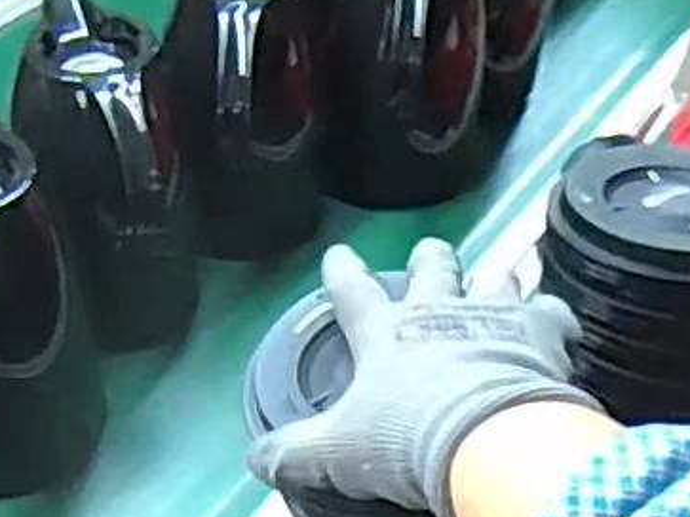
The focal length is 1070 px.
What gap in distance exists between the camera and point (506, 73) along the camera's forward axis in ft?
2.974

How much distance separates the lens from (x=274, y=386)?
18.79 inches

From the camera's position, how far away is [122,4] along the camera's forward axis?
1104mm

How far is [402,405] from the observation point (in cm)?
38.6

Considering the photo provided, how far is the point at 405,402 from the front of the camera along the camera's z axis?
0.385 m

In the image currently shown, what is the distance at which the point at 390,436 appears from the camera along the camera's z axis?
1.257 feet

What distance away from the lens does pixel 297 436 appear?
42.3 cm

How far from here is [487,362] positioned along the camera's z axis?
1.275ft

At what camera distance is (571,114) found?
987mm

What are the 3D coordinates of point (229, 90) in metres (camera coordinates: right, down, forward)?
(-0.073, -0.103, 0.655)
